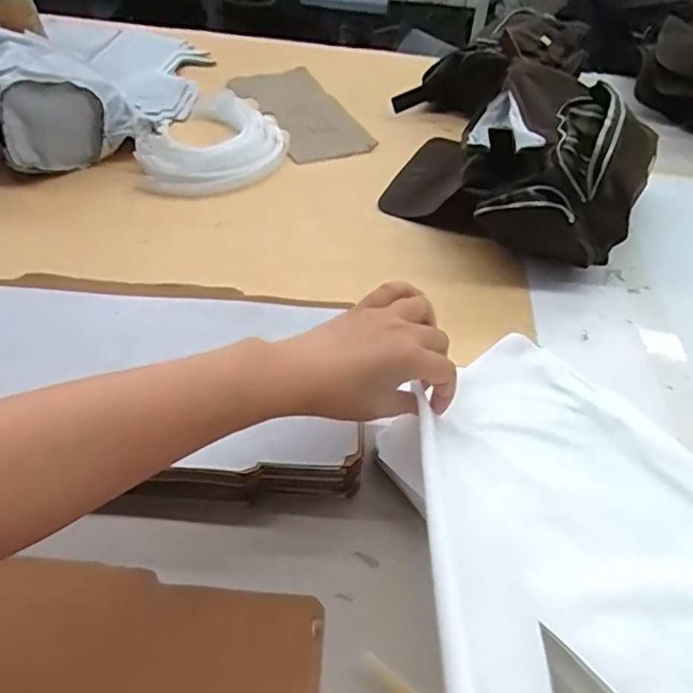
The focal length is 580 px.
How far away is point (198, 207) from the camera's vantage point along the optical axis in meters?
0.68

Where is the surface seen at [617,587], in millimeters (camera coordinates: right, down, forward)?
(162, 144, 345)

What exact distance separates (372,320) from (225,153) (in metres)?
0.47

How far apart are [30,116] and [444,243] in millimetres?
507

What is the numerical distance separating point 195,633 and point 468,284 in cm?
42.0

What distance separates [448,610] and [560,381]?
9.36 inches

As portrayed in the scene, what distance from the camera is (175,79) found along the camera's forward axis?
924mm

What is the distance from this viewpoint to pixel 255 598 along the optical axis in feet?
1.25

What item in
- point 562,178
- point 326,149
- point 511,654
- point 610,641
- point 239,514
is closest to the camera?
point 511,654

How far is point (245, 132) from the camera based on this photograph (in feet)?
2.57

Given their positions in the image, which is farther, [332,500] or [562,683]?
[332,500]

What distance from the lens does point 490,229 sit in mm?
671

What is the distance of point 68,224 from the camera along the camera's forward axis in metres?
0.65

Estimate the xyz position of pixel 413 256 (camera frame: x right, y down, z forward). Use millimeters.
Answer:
(74, -99, 641)

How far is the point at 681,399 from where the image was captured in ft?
1.72

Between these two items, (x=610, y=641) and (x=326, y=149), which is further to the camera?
(x=326, y=149)

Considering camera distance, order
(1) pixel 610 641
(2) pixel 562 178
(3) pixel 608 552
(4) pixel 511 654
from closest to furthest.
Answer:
(4) pixel 511 654 → (1) pixel 610 641 → (3) pixel 608 552 → (2) pixel 562 178

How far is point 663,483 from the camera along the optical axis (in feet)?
1.26

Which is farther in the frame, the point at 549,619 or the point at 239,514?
the point at 239,514

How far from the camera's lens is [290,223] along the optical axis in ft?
2.19

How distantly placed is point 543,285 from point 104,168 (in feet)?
1.82

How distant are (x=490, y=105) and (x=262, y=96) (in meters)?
0.36

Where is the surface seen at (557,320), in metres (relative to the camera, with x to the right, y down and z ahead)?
(0.213, -0.026, 0.584)
